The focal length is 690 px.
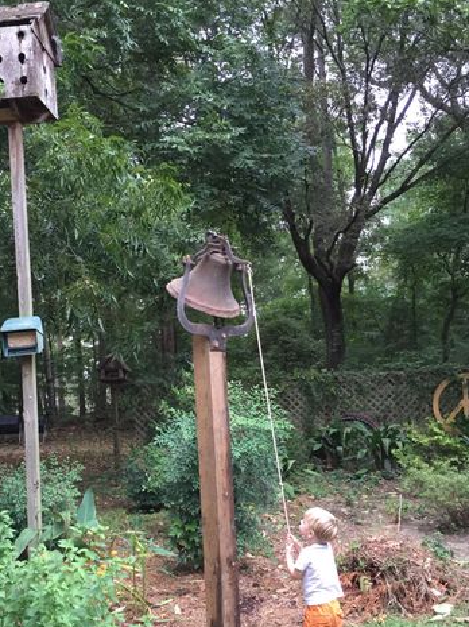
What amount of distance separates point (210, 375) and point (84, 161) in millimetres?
2770

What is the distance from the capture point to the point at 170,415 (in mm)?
6100

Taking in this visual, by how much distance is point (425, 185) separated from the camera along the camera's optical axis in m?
16.1

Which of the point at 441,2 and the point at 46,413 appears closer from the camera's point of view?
the point at 441,2

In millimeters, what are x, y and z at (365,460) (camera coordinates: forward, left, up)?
(8841, -1698, -1901)

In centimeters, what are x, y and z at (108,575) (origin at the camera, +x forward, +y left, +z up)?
(281, 53, -110)

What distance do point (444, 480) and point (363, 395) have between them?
4.73m

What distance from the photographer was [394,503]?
695 cm

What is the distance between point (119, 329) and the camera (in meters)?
6.78

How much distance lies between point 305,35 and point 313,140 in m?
2.70

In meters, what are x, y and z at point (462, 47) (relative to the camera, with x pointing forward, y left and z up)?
(10.33, -3.30, 3.83)

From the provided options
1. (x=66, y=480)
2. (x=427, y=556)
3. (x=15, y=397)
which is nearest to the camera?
(x=427, y=556)

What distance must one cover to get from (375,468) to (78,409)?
12.0 meters

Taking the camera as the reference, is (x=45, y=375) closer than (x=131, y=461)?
No

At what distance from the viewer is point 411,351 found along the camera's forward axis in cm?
1649

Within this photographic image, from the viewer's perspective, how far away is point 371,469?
871cm

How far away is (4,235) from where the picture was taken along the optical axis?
620 cm

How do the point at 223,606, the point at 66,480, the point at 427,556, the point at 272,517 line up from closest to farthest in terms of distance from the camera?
the point at 223,606 → the point at 427,556 → the point at 66,480 → the point at 272,517

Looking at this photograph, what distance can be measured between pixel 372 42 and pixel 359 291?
8.35m

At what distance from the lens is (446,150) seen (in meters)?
14.1

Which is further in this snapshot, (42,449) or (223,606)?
(42,449)

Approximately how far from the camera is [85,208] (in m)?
5.54

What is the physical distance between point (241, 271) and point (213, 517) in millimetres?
1264
